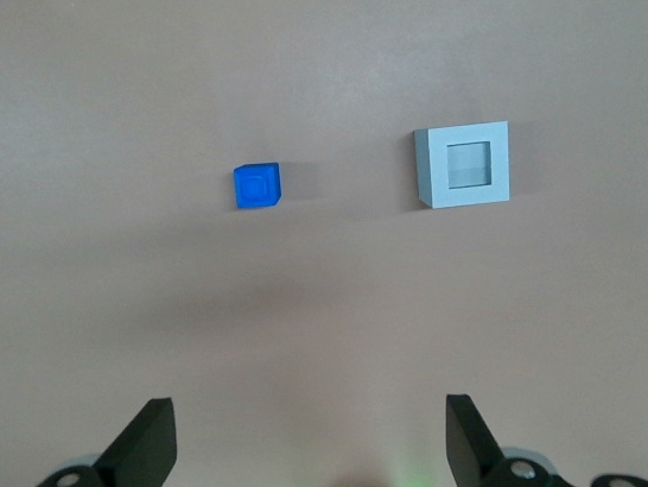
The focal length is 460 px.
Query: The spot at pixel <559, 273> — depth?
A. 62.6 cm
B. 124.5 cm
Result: A. 62.6 cm
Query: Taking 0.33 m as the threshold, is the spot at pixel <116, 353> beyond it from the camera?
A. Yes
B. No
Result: A. Yes
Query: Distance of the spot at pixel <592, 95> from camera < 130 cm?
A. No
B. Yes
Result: B. Yes
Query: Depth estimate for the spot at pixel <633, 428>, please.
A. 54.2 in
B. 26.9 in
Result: B. 26.9 in
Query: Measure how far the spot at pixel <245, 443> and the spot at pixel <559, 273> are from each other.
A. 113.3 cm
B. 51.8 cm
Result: B. 51.8 cm
